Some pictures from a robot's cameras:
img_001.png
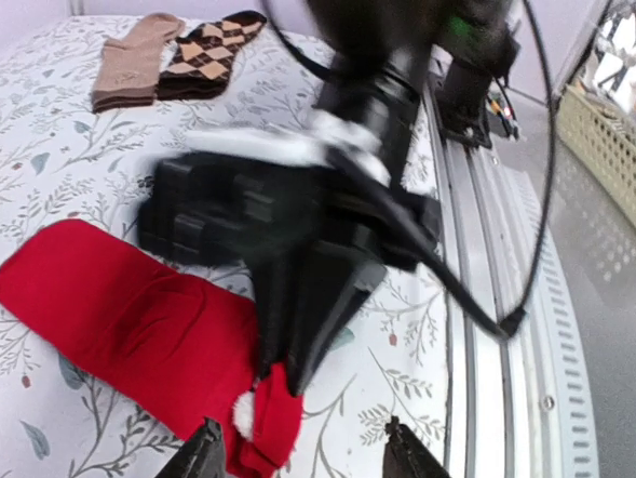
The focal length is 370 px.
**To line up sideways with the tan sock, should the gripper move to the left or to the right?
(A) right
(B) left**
B

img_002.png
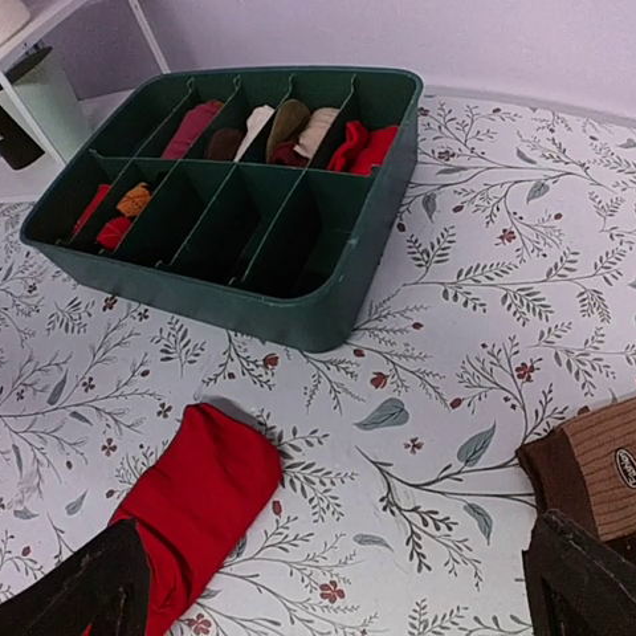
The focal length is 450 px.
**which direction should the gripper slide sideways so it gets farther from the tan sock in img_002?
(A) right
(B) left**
B

